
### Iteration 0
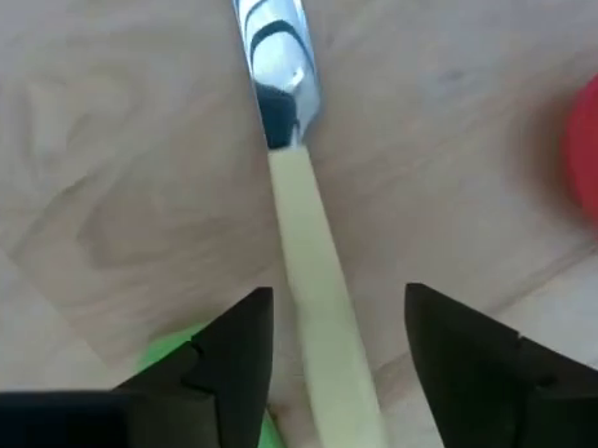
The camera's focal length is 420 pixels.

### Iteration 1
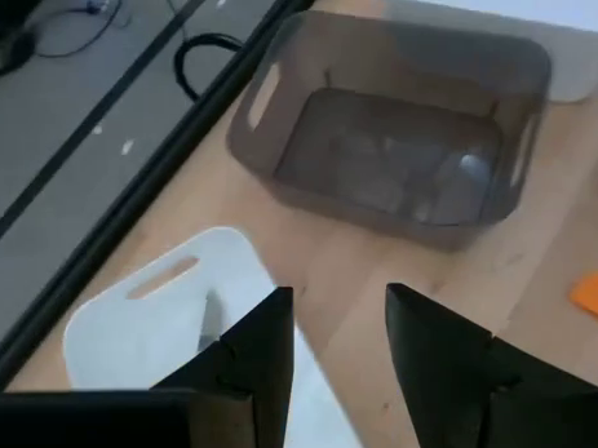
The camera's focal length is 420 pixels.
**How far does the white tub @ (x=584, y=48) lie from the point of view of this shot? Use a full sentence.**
Looking through the camera, the white tub @ (x=584, y=48) is about 277 mm away.

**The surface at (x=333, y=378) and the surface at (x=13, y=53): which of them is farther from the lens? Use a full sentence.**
Of the surface at (x=333, y=378) and the surface at (x=13, y=53), the more remote from the camera is the surface at (x=13, y=53).

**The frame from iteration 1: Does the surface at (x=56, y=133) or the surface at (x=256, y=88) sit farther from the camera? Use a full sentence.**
Of the two, the surface at (x=56, y=133) and the surface at (x=256, y=88), the farther is the surface at (x=56, y=133).

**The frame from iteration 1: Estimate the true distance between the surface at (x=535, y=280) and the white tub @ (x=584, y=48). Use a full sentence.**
The distance of the surface at (x=535, y=280) from the white tub @ (x=584, y=48) is about 160 mm.

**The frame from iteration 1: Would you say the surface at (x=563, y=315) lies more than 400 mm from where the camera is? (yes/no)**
no

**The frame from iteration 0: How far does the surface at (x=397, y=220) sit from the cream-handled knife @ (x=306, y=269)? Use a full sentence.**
The 3D distance between the cream-handled knife @ (x=306, y=269) and the surface at (x=397, y=220) comes to 30 mm.

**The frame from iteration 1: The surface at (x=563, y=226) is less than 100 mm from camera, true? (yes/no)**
no

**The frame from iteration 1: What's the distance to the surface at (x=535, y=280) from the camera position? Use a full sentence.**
Measured from the camera, the surface at (x=535, y=280) is 295 mm away.

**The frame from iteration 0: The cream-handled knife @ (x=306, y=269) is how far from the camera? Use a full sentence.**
From where the picture was taken, the cream-handled knife @ (x=306, y=269) is about 108 mm away.

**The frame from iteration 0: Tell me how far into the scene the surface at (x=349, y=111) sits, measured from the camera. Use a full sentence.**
The range from the camera to the surface at (x=349, y=111) is 108 mm.

